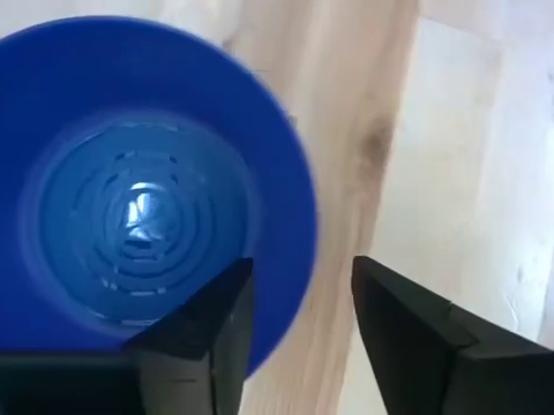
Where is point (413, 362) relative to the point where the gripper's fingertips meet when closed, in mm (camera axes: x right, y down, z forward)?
(17, 10, -38)

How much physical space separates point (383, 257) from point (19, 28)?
177 millimetres

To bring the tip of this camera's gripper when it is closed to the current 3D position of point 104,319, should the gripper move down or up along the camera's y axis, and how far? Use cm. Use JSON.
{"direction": "down", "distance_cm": 2.2}

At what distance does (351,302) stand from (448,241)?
0.052 meters

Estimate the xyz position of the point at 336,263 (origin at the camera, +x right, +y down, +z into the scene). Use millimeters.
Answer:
(25, 24, 159)

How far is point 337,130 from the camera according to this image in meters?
0.164

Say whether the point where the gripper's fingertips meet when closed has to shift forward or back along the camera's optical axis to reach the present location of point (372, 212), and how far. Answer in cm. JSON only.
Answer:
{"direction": "forward", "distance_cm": 5.4}

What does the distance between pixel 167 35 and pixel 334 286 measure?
0.114 meters

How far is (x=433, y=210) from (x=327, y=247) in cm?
5.2

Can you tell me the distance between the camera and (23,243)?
130mm

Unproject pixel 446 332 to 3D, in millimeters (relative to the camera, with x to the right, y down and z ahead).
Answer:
(29, 21, 63)

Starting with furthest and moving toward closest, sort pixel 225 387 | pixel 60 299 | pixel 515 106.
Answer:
pixel 515 106 > pixel 60 299 > pixel 225 387

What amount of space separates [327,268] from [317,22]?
0.108 m

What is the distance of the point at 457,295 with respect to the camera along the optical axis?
0.545 ft

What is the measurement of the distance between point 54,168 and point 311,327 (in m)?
0.118

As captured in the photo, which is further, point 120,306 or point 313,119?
point 313,119

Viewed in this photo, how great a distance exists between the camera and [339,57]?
0.167 meters

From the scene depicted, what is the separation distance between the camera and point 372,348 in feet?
0.299

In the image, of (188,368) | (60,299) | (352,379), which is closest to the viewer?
(188,368)

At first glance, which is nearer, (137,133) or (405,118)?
(137,133)

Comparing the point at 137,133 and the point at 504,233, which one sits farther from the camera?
the point at 504,233

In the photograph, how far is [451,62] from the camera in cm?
17.4

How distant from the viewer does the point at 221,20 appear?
160 mm

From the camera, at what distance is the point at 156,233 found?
0.145m

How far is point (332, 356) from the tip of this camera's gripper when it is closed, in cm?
6.4

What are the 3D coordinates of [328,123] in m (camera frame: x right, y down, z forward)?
(0.022, -0.036, 0.164)

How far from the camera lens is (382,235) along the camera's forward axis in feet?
0.534
